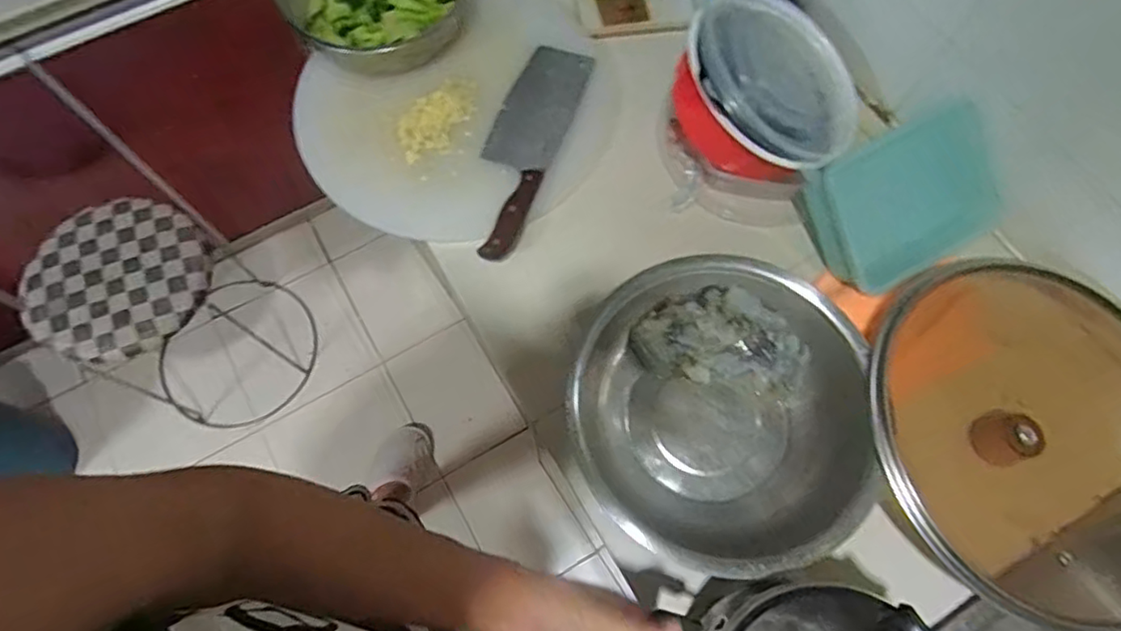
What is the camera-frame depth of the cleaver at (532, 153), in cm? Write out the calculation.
Edge pixels: (570, 51), (478, 253)
True size across the view: about 25.1 cm
Apparent size = sqrt((570 - 478)^2 + (253 - 51)^2) = 222 px
Focal length: about 610 px
Distance from the camera = focal length * true size / apparent size = 610 * 25.1 / 222 = 69.0 cm
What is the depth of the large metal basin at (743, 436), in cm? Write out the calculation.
Edge pixels: (730, 255), (730, 579)
True size across the view: about 30.3 cm
Apparent size = 579 - 255 = 324 px
Distance from the camera = focal length * true size / apparent size = 610 * 30.3 / 324 = 57.0 cm
